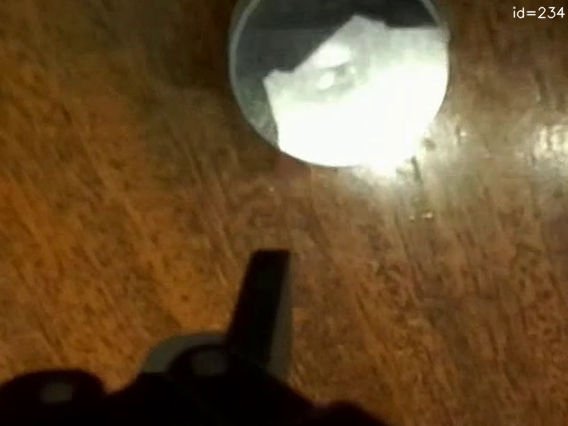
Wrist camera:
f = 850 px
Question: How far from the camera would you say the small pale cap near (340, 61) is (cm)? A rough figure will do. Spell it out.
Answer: Fifteen centimetres

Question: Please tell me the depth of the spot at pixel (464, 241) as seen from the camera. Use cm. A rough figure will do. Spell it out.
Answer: Nineteen centimetres

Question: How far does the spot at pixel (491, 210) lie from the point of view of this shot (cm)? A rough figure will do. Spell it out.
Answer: Nineteen centimetres

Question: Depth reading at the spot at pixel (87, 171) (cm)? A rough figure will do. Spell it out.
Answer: Nineteen centimetres

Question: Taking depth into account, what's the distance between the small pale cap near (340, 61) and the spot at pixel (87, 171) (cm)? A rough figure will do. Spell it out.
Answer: Six centimetres

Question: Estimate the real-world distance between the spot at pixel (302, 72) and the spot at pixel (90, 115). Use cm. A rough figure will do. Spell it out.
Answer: Five centimetres

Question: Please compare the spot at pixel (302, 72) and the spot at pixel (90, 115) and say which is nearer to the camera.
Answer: The spot at pixel (302, 72)

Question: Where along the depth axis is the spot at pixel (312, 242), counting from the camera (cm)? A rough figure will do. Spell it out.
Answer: Nineteen centimetres

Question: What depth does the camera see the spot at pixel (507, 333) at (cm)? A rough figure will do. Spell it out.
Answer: Twenty-one centimetres

